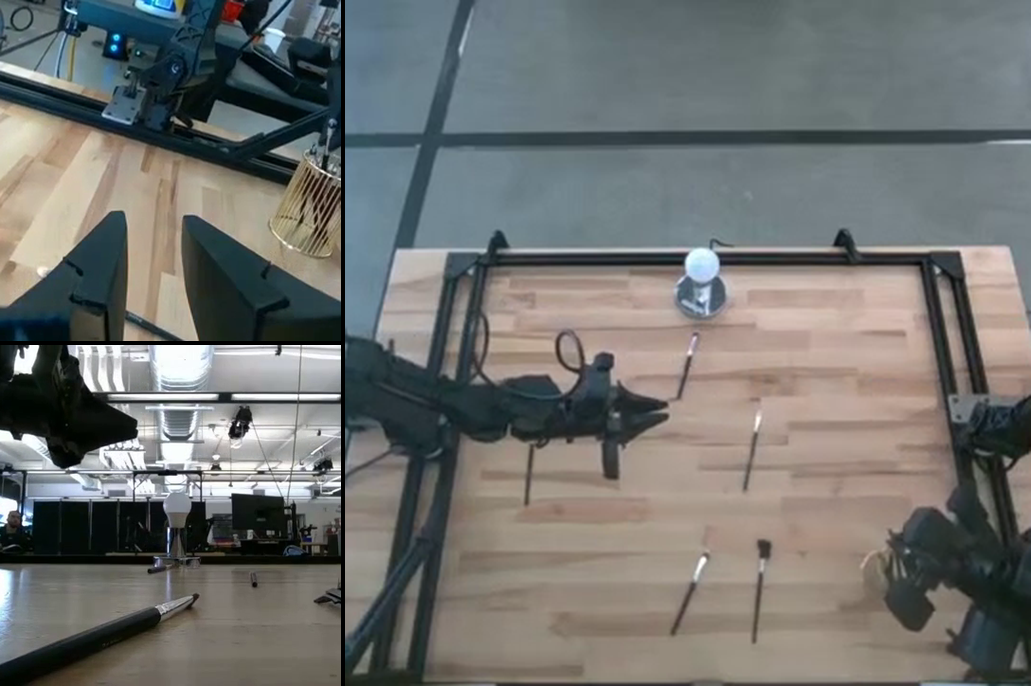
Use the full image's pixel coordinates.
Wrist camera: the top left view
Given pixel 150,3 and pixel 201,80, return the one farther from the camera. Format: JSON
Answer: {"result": "pixel 150,3"}
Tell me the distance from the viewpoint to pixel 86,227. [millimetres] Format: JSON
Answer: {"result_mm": 386}
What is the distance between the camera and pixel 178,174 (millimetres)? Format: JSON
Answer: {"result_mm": 549}
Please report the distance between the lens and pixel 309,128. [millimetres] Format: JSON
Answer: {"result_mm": 590}
